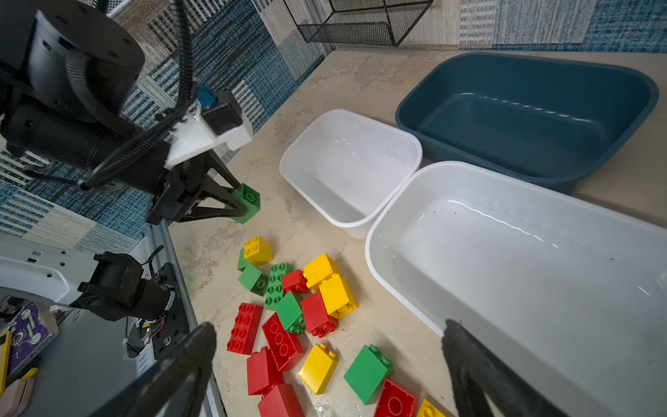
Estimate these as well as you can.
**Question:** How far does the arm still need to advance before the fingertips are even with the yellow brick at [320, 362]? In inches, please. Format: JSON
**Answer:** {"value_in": 4.4}

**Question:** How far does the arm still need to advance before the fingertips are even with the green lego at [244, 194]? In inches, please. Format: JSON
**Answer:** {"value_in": 9.6}

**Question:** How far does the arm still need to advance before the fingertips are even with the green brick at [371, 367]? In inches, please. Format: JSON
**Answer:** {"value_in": 3.3}

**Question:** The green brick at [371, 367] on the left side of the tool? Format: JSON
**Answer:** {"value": false}

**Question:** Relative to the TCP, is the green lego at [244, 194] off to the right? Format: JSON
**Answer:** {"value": false}

